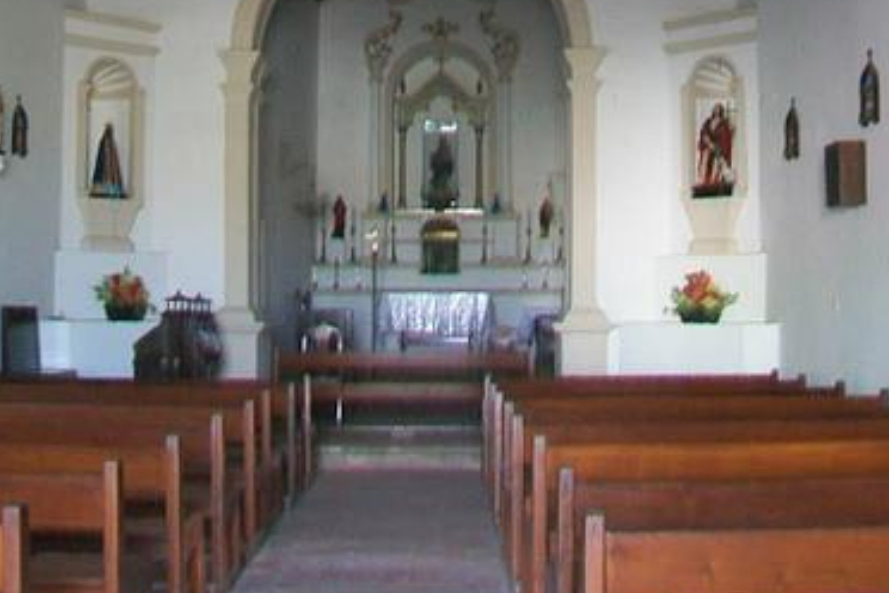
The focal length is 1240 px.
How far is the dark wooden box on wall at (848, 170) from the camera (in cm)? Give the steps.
Edge pixels: (845, 139), (846, 208)
True span ≈ 37.9 cm
Apparent span = √((846 − 845)² + (208 − 139)²) = 69 px
Distance = focal length × true span / apparent span = 1240 × 37.9 / 69 = 681.1 cm
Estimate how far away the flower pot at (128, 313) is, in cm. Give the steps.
Edge pixels: (104, 312), (147, 312)
True span ≈ 31.7 cm
Apparent span = 147 − 104 = 43 px
Distance = focal length × true span / apparent span = 1240 × 31.7 / 43 = 914.1 cm
